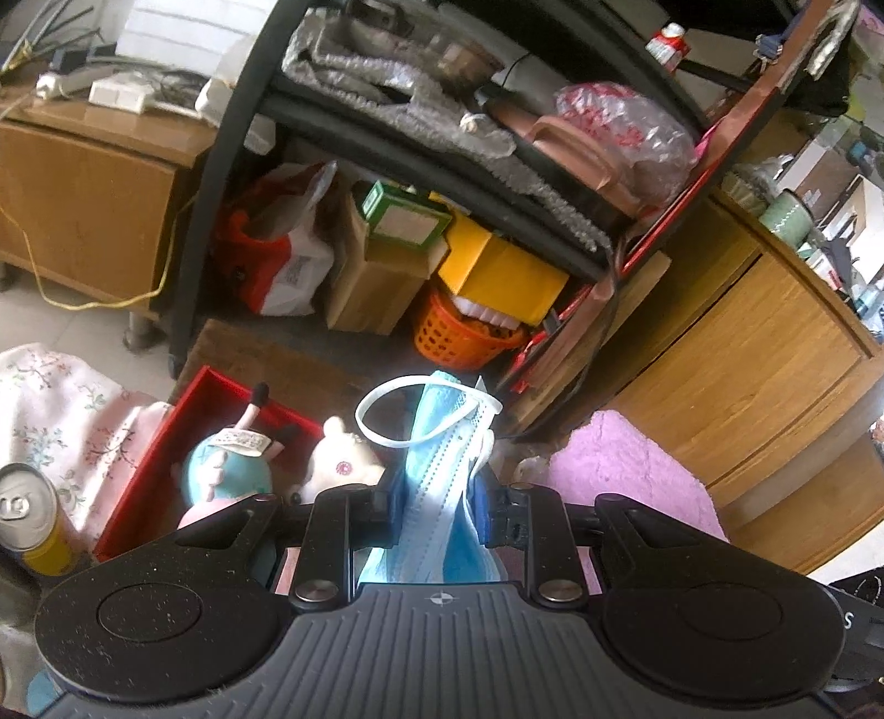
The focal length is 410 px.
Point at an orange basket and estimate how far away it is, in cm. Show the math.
Position in the image: (456, 343)
Opposite edges: (415, 315), (498, 354)
Apparent size = sqrt((498 - 415)^2 + (354 - 315)^2) = 92 px
Actual size: about 17.7 cm
Distance = focal length * actual size / apparent size = 410 * 17.7 / 92 = 78.9 cm
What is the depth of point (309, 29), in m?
0.30
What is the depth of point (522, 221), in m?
0.51
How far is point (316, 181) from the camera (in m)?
0.59
